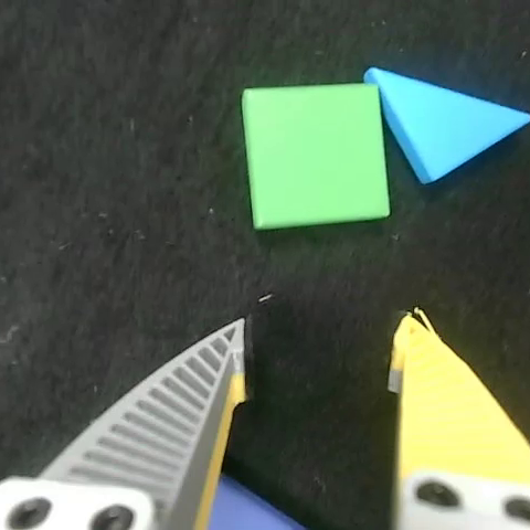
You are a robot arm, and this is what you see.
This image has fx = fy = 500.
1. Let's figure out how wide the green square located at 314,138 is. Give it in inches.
I'd estimate 1.4 in.
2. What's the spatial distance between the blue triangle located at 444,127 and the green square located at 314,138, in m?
Estimated: 0.037 m.
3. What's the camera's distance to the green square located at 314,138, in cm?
It's 13.3 cm away.
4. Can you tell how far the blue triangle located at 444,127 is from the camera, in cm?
I'd estimate 13.9 cm.
